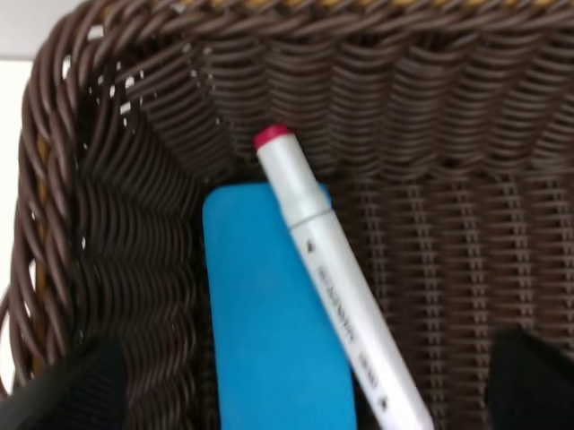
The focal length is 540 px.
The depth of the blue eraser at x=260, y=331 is 25.5 cm.
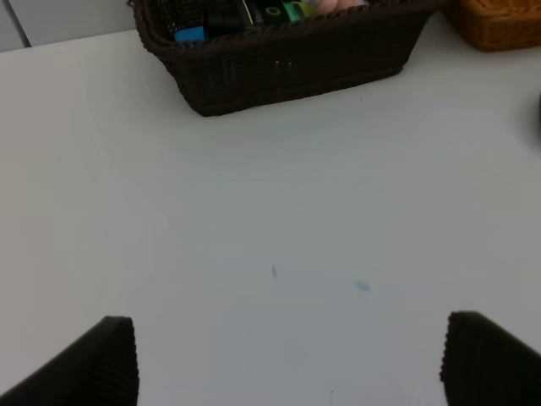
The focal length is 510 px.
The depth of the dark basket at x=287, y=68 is 48.4 cm.
